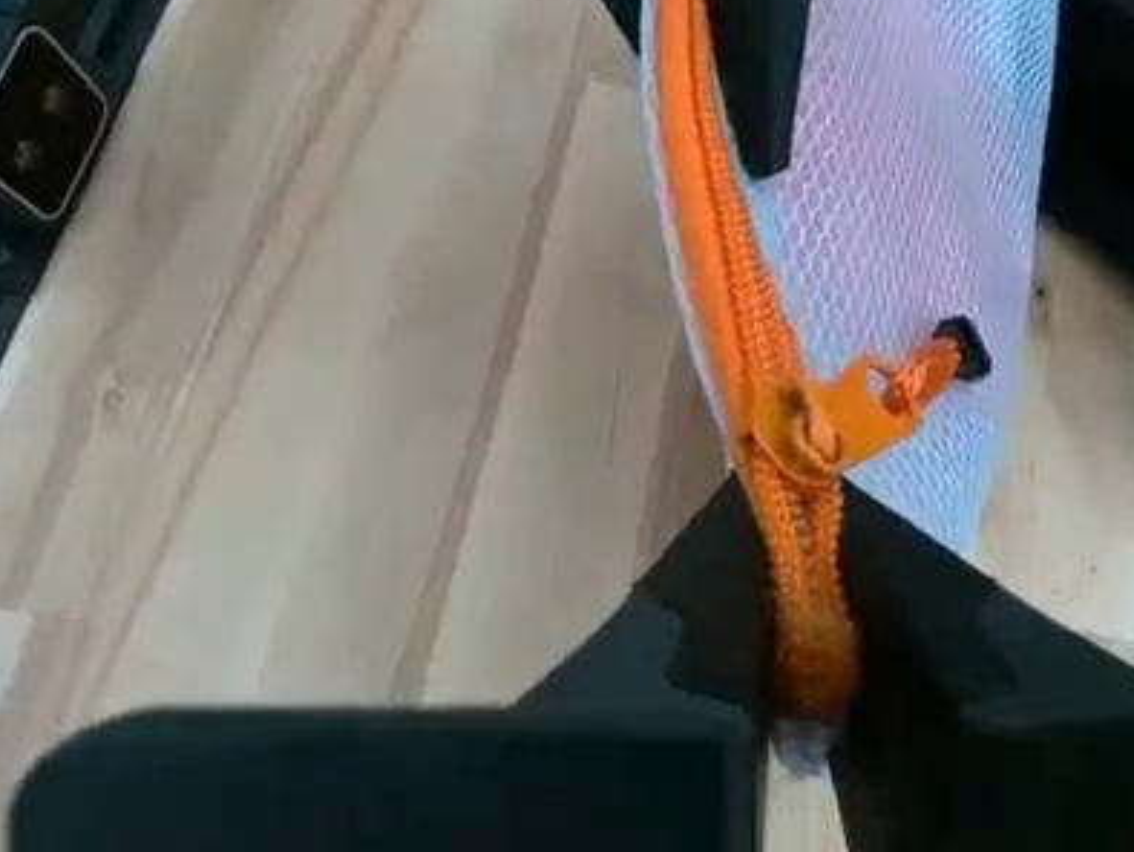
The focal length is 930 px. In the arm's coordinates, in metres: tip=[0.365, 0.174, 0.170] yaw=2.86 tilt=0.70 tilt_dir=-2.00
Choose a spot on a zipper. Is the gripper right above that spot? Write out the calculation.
Zipper: pixel (755, 395)
Going straight down, the gripper lands at: (780, 498)
Offset right in the picture ~ -0.007 m
Offset up in the picture ~ 0.007 m
Picture right, in the arm's axes = (cos(yaw), sin(yaw)) = (cos(2.86), sin(2.86)) = (-0.961, 0.278)
Picture up, in the arm's axes = (-sin(yaw), cos(yaw)) = (-0.278, -0.961)
Move = offset right * picture right + offset up * picture up = -0.007 * (-0.961, 0.278) + 0.007 * (-0.278, -0.961) = (0.005, -0.009) m
Target = tip + move = (0.365, 0.174) + (0.005, -0.009) = (0.370, 0.165) m
Distance to move = sqrt(0.005**2 + (-0.009)**2) = 0.010 m
Lined up (within 0.02 m)? 0.010 < 0.02, so yes
